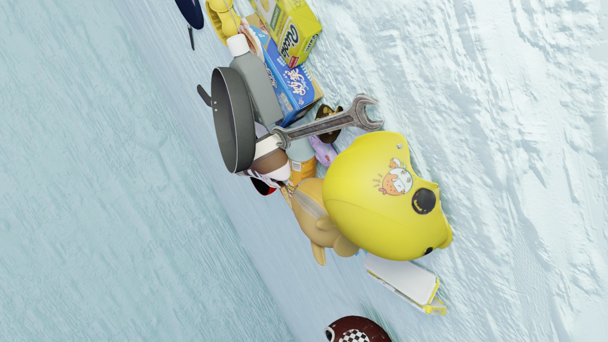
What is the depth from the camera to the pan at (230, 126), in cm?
89.9
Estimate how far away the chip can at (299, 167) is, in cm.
107.1
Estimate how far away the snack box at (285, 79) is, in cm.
89.1
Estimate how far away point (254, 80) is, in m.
0.830
